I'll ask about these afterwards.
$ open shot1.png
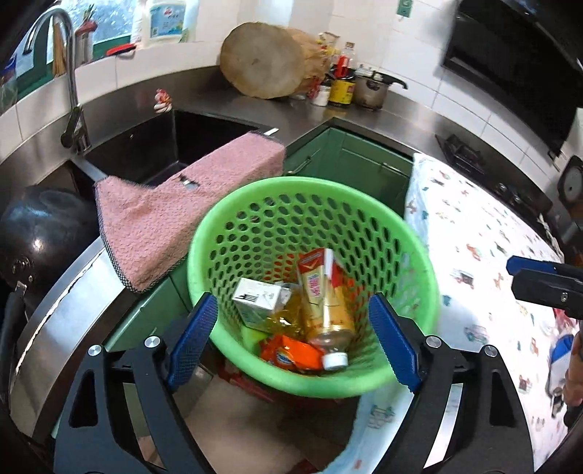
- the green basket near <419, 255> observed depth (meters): 0.25
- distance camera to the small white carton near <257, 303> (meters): 0.31
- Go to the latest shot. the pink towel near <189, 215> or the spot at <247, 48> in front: pink towel near <189, 215>
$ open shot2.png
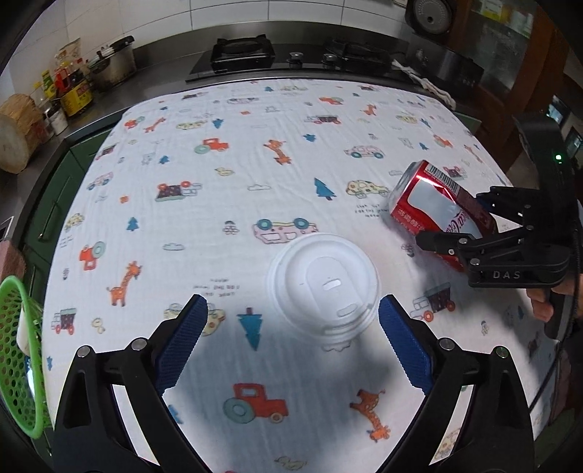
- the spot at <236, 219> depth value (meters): 0.21
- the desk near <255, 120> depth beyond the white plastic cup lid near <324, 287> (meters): 0.14
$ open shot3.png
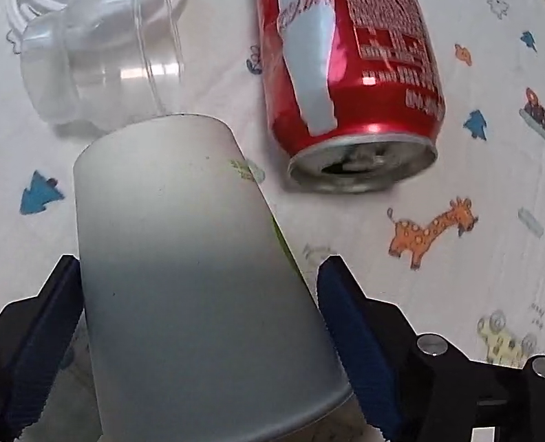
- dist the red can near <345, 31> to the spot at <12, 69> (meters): 0.14
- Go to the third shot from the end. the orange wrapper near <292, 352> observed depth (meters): 0.26
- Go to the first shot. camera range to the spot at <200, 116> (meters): 0.53
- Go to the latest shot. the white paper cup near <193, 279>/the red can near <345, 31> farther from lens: red can
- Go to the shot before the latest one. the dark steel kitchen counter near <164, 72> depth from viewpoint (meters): 0.53
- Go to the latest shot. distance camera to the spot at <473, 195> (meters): 0.19
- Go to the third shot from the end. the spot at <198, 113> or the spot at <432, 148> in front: spot at <198, 113>
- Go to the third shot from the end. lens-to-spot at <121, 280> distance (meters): 0.18
